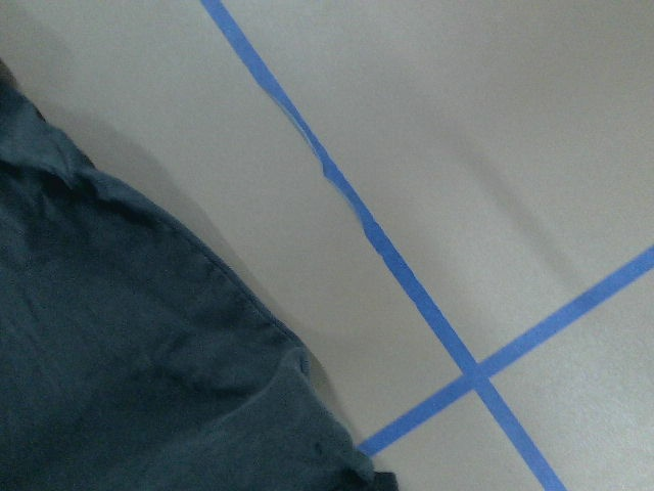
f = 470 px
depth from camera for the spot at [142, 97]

282 millimetres

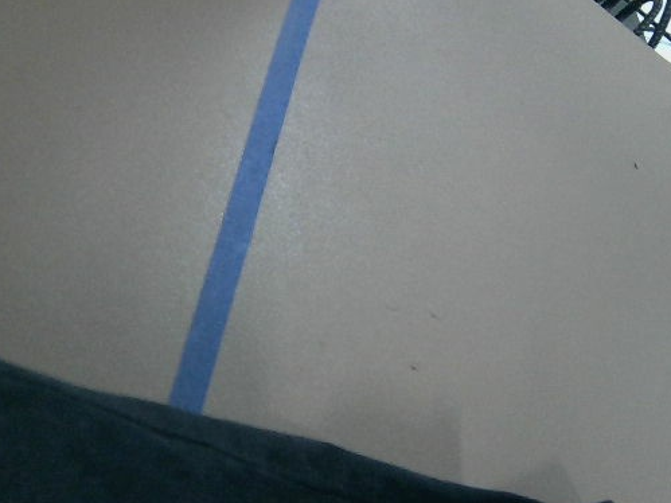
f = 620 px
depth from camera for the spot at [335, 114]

220 millimetres

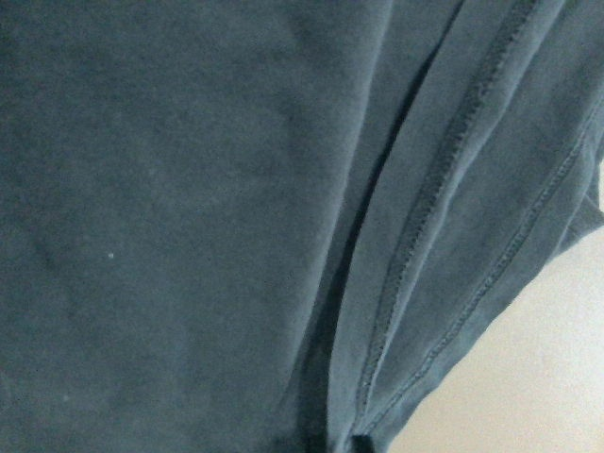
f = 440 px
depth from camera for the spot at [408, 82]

149 millimetres

